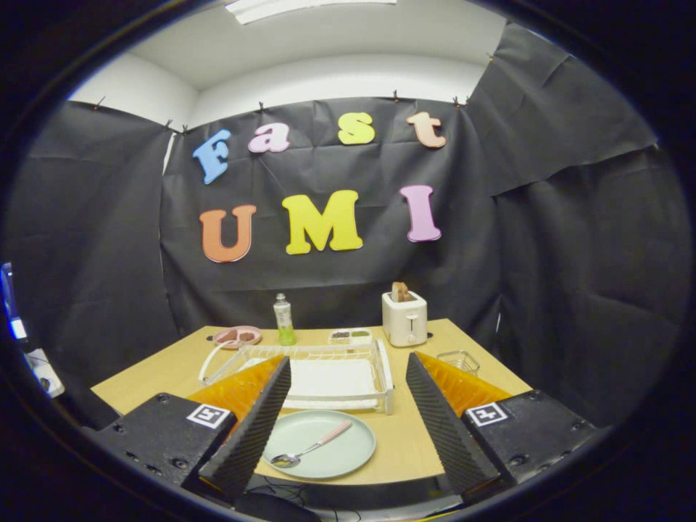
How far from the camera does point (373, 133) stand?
1.02 metres

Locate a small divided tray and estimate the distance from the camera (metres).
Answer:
(350, 336), 0.797 metres

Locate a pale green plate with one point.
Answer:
(332, 444)

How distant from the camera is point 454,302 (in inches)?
41.08

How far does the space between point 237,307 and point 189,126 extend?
1389mm

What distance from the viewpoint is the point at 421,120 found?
1013 millimetres

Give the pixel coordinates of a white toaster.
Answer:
[404,319]

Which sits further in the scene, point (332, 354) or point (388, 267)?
point (388, 267)

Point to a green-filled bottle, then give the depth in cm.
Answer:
[283,321], 75.8 cm

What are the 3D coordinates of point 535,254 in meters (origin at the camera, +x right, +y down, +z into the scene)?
(0.772, -0.040, 0.731)

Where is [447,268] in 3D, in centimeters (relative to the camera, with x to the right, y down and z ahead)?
(47.5, 3.9, 104.5)

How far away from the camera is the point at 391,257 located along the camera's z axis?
1032 millimetres

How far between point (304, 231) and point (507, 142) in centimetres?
109.9

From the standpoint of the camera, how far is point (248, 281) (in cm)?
101.4

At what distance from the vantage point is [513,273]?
2.933ft

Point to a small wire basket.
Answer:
[460, 361]

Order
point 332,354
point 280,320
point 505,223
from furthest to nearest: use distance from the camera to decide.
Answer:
point 505,223, point 280,320, point 332,354

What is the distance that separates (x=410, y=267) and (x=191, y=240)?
1.10 metres

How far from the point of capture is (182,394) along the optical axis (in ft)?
1.21

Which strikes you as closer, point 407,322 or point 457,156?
point 407,322

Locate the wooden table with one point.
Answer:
(155, 377)

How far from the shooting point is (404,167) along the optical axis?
40.53 inches

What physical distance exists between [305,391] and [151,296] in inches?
37.89
